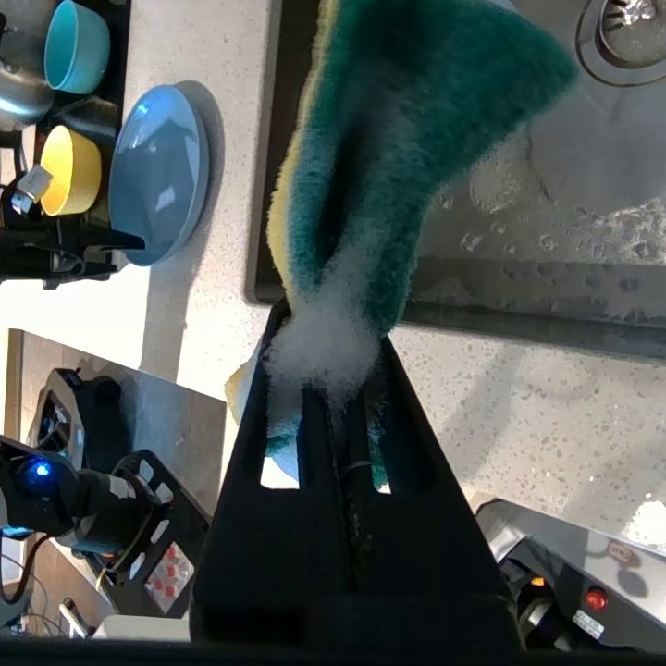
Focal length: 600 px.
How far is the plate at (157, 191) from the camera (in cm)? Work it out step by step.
True size ~ 20.0 cm
Edge pixels: (148, 264), (170, 86)
Size in the image = sqrt((170 - 148)**2 + (264 - 86)**2) = 179 px
Distance from the camera = focal length * true size / size in the image = 600 * 20.0 / 179 = 67.0 cm
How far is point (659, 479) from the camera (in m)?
0.320
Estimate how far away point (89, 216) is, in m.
0.843
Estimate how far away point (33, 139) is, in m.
1.022
